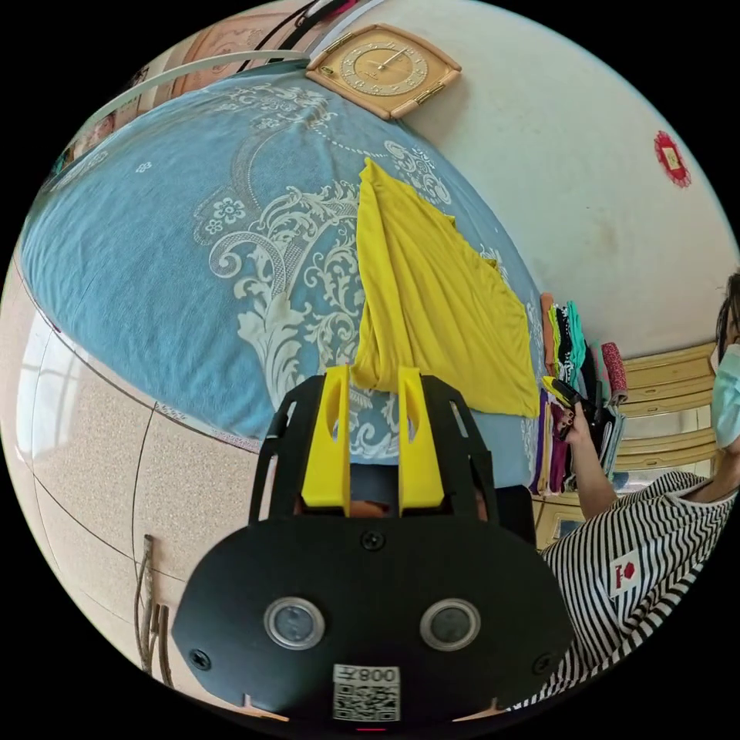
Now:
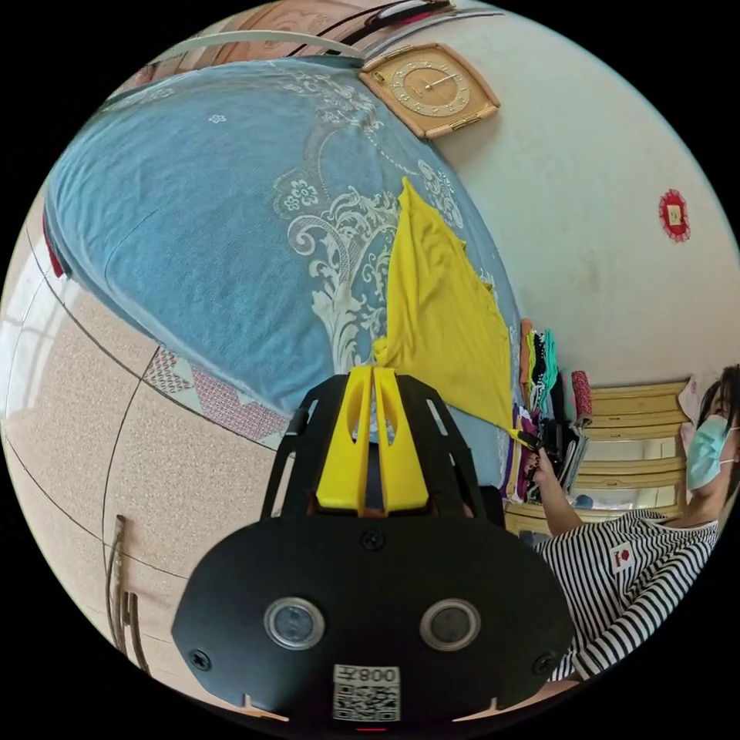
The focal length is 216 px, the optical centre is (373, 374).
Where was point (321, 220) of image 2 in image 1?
[249, 233]
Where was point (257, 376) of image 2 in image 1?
[198, 411]
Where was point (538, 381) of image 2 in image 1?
[565, 361]
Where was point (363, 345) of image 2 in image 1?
[308, 362]
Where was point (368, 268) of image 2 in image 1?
[312, 271]
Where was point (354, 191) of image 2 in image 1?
[295, 190]
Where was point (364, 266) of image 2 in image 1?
[306, 269]
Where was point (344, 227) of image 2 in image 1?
[279, 233]
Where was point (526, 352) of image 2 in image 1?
[549, 330]
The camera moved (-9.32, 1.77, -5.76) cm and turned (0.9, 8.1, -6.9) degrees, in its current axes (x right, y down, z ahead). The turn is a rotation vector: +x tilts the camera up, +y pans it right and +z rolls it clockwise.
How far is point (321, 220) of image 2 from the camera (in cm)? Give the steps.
Match in image 1: (249, 233)
Lens distortion: too large to triangulate
Depth by eye ≈ 25.1 cm
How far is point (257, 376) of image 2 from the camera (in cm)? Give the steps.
Match in image 1: (198, 411)
Lens distortion: too large to triangulate
Depth by eye ≈ 21.7 cm
